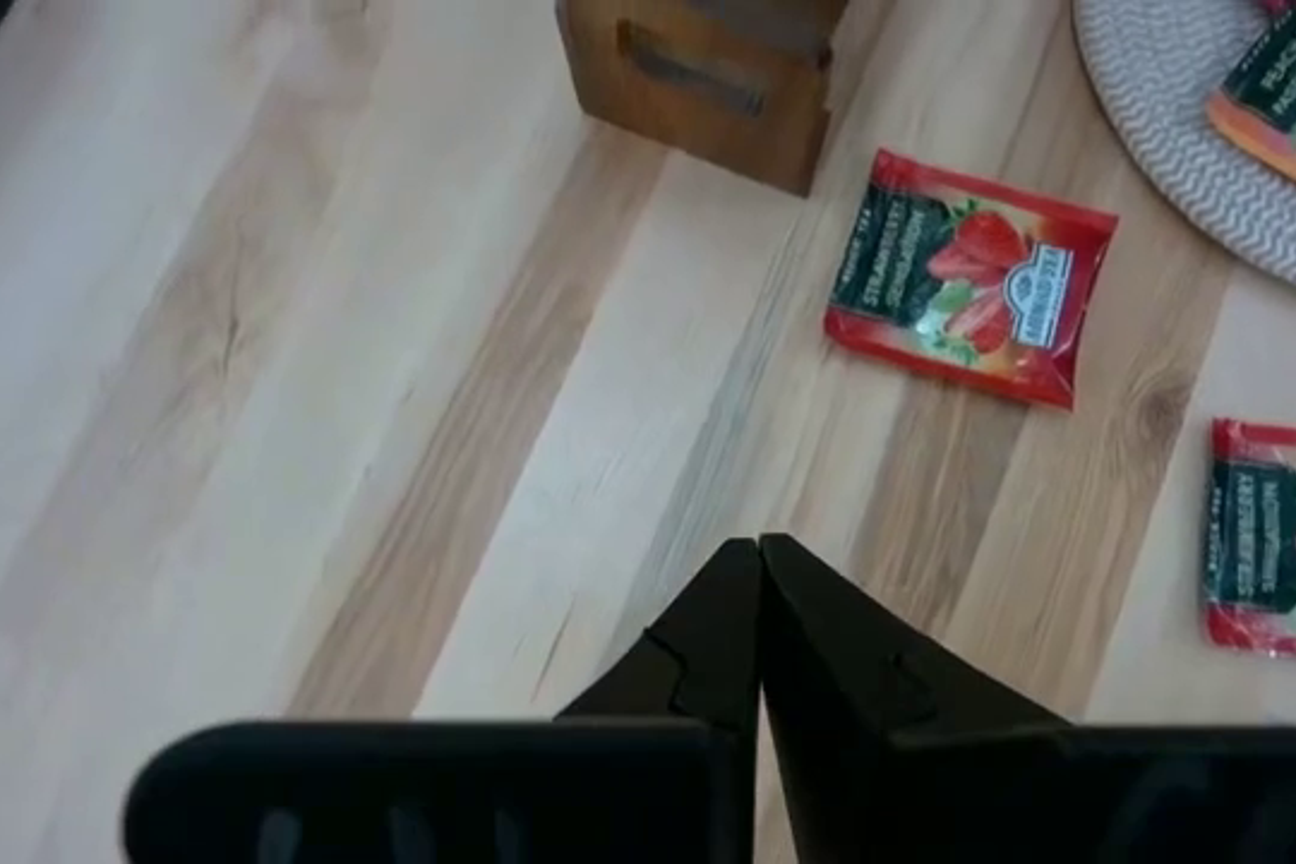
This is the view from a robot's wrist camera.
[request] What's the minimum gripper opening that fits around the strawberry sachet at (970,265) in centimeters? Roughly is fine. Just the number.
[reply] 7
